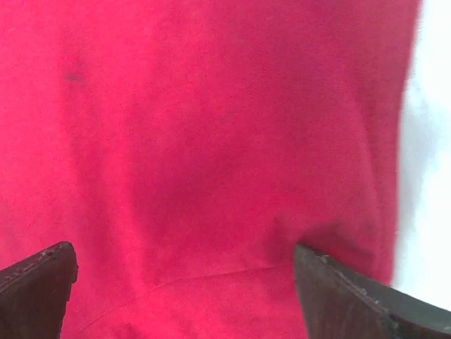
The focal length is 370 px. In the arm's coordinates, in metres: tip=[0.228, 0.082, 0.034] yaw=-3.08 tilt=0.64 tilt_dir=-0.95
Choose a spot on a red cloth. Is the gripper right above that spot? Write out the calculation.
Red cloth: at (161, 131)
Spot straight below the gripper: (201, 235)
Gap right in the image ≈ -0.017 m
Gap up in the image ≈ 0.045 m
Image right, in the arm's axes = (cos(yaw), sin(yaw)) = (cos(-3.08), sin(-3.08)) = (-0.998, -0.062)
Image up, in the arm's axes = (-sin(yaw), cos(yaw)) = (0.062, -0.998)
Move = gap right * image right + gap up * image up = -0.017 * (-0.998, -0.062) + 0.045 * (0.062, -0.998) = (0.020, -0.044) m
New position = tip + move = (0.228, 0.082) + (0.020, -0.044) = (0.248, 0.038) m
Distance to move = sqrt(0.020^2 + (-0.044)^2) = 0.048 m
Lined up (within 0.02 m)? 0.048 >= 0.02, so no
